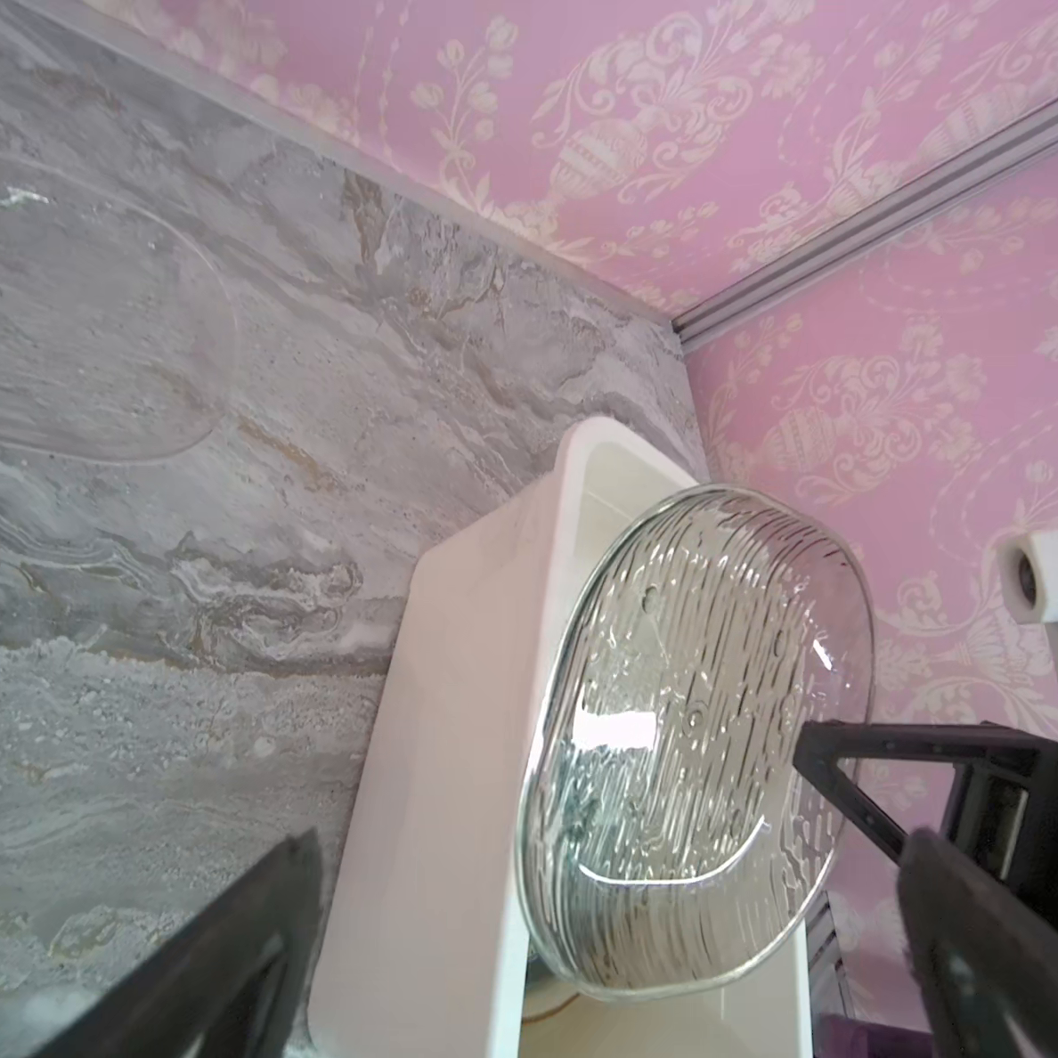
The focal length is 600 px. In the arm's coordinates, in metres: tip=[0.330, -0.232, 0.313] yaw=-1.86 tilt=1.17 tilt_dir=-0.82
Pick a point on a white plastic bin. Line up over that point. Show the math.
White plastic bin: at (424, 957)
Spot straight below the gripper: (105, 844)
Error right in the picture ≈ 0.093 m
Error up in the picture ≈ -0.039 m
Picture right, in the arm's axes = (cos(yaw), sin(yaw)) = (cos(-1.86), sin(-1.86)) = (-0.285, -0.958)
Picture up, in the arm's axes = (-sin(yaw), cos(yaw)) = (0.958, -0.285)
Move = error right × picture right + error up × picture up = 0.093 × (-0.285, -0.958) + (-0.039) × (0.958, -0.285) = (-0.064, -0.078) m
New position = tip + move = (0.330, -0.232) + (-0.064, -0.078) = (0.266, -0.310) m
Distance to move = √((-0.064)² + (-0.078)²) = 0.101 m
Lined up before moving (within 0.02 m)? 0.101 ≥ 0.02, so no
